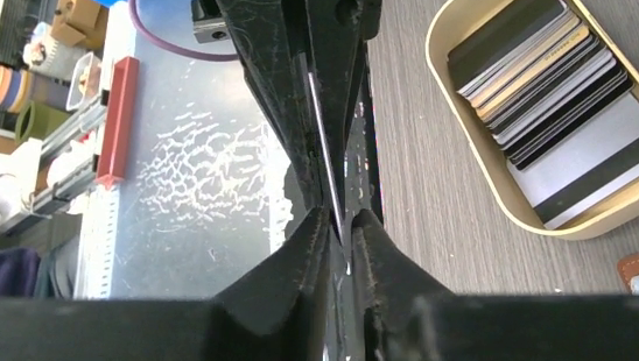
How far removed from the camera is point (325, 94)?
16.6 centimetres

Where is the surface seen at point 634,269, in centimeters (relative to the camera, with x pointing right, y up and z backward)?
(17.4, -4.9, -26.9)

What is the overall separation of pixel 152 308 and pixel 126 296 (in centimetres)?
69.9

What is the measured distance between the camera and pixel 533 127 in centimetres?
31.1

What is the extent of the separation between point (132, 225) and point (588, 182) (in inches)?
23.36

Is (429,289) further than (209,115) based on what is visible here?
No

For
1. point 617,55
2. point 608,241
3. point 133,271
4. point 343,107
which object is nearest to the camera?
point 343,107

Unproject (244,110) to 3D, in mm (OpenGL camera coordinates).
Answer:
(-85, 81, -579)

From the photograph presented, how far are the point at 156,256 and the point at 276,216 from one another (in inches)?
8.84

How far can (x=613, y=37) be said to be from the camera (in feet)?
1.01

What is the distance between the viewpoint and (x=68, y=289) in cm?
95.4

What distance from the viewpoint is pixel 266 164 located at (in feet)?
1.73

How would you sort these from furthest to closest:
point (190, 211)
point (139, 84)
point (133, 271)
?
point (139, 84), point (133, 271), point (190, 211)

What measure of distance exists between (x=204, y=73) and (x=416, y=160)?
0.37 meters

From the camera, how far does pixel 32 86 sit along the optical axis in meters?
3.34

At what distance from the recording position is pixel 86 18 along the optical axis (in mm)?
3195

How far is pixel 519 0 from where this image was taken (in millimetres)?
334

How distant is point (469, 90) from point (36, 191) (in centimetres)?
88.0

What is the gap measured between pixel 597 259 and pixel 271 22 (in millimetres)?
247

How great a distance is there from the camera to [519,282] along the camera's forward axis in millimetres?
323

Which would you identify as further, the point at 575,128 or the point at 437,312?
the point at 575,128

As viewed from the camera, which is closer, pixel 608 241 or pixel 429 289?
pixel 429 289

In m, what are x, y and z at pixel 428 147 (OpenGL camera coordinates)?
(0.087, 0.026, -0.394)
